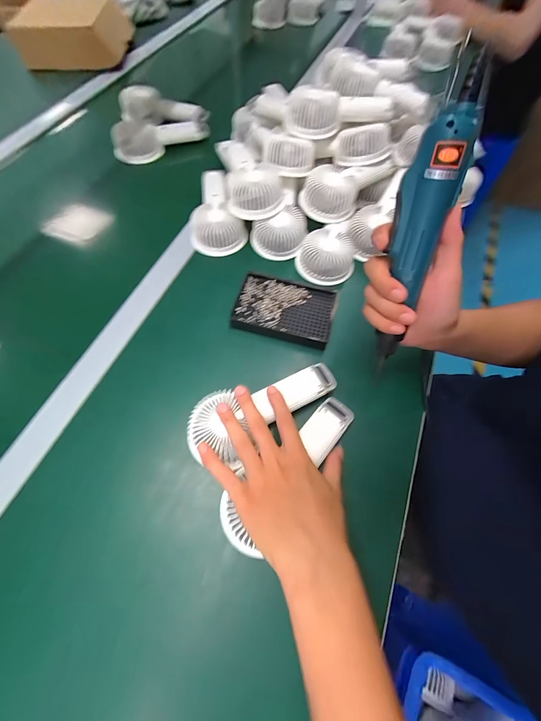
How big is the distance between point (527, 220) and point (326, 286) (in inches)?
66.59

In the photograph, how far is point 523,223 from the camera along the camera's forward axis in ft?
4.74

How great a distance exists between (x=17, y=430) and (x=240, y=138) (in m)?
0.99

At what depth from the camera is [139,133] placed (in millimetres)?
535

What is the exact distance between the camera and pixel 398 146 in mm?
490

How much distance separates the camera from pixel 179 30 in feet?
2.81

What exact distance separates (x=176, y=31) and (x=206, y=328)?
101.3 centimetres

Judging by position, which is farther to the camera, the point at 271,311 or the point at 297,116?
the point at 297,116

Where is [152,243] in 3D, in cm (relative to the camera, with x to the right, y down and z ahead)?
(-29.2, -29.0, 70.5)

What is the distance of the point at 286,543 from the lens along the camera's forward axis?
0.22 metres

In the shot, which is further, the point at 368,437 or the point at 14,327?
the point at 14,327

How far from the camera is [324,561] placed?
21.3 centimetres

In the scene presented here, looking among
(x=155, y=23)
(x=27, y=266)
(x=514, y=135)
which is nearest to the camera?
(x=27, y=266)

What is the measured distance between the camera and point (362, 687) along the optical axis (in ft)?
0.57

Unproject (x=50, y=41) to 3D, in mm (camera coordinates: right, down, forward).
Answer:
(-493, -716, 640)

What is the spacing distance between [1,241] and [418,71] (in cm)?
114.0

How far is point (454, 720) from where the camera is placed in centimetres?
38.7

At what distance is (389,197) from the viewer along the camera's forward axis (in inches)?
17.83

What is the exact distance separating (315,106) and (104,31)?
61.6 centimetres

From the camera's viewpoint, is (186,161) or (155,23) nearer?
(186,161)

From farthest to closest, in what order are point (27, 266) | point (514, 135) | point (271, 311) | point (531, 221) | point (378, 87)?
point (531, 221), point (514, 135), point (27, 266), point (378, 87), point (271, 311)

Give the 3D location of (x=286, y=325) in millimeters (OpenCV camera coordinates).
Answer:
(22, -48, 393)

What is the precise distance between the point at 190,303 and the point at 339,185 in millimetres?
293
